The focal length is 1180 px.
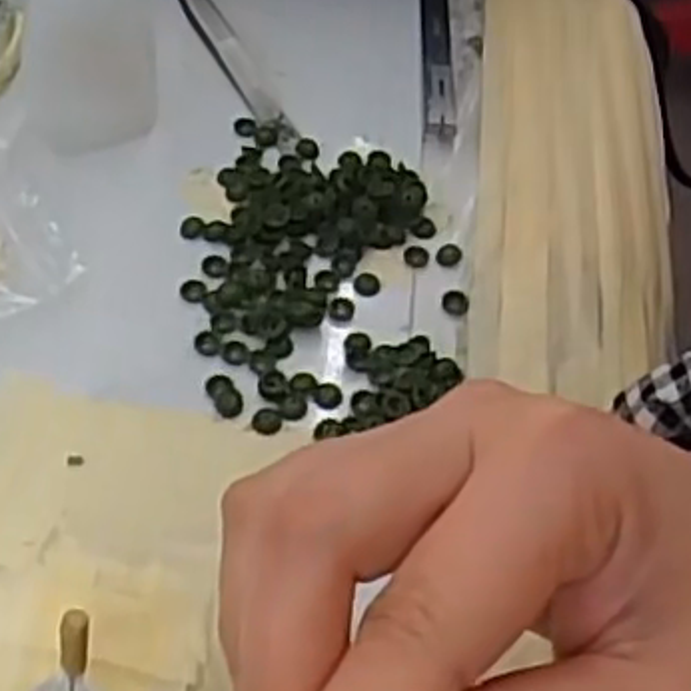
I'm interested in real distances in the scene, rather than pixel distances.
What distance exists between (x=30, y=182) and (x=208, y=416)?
0.101 meters

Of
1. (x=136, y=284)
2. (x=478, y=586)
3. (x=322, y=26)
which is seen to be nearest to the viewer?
(x=478, y=586)

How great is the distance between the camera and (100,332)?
1.129ft

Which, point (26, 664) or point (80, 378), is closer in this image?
point (26, 664)

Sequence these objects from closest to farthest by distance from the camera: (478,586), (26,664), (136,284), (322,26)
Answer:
1. (478,586)
2. (26,664)
3. (136,284)
4. (322,26)

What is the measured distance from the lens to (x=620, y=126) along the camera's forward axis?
0.416 meters

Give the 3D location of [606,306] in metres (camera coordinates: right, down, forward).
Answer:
(0.080, -0.013, 0.367)

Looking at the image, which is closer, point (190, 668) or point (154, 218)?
point (190, 668)

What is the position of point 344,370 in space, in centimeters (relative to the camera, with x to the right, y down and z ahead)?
(0.0, 0.7, 35.1)

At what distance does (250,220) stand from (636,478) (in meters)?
0.195

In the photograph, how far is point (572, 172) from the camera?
0.394 m

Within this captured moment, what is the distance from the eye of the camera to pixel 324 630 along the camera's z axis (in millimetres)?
196

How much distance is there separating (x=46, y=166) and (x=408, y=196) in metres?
0.119

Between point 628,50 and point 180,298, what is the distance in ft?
0.684

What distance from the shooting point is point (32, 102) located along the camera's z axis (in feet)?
1.219

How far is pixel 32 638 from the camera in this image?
0.261 meters

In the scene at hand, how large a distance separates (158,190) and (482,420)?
199 millimetres

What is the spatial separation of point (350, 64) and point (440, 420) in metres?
0.242

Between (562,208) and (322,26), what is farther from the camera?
(322,26)

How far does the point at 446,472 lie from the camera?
0.210m

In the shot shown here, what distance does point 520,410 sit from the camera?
0.706 ft

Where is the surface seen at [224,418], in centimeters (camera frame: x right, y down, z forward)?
(-3.4, 2.0, 33.6)

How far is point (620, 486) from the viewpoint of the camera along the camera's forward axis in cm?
20.6
